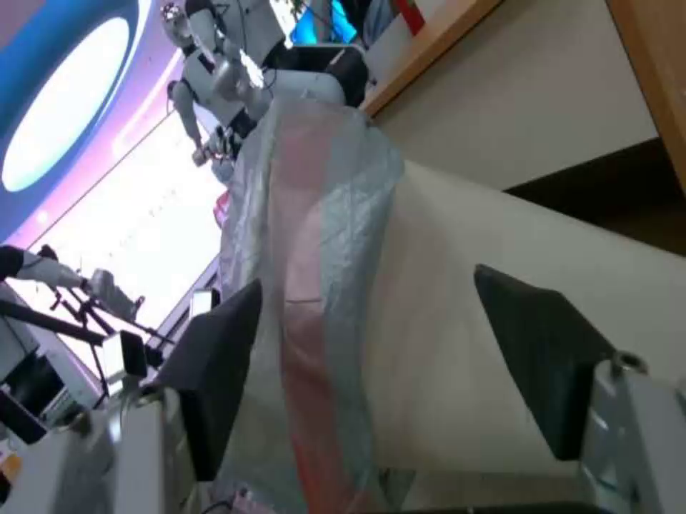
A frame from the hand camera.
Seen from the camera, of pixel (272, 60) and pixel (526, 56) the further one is pixel (272, 60).
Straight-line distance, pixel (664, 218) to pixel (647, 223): 2.0 cm.
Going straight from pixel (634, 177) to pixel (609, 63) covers 36.7 cm.
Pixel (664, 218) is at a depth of 50.1 cm.
